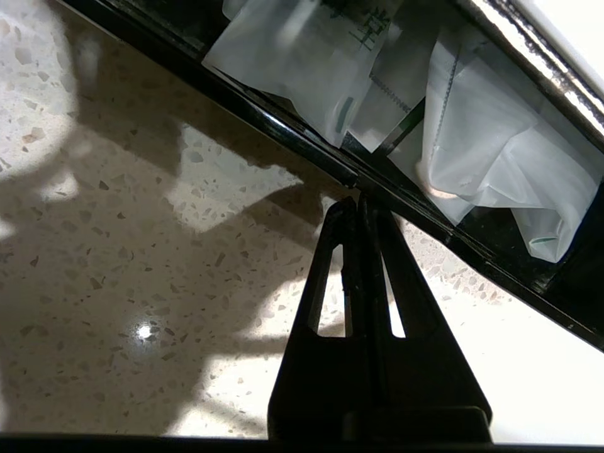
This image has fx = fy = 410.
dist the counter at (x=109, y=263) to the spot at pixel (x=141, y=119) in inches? about 2.1 inches
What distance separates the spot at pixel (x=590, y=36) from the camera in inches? about 3.1 inches
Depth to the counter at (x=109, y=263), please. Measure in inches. about 5.9 inches
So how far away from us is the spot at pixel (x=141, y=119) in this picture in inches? about 5.3 inches
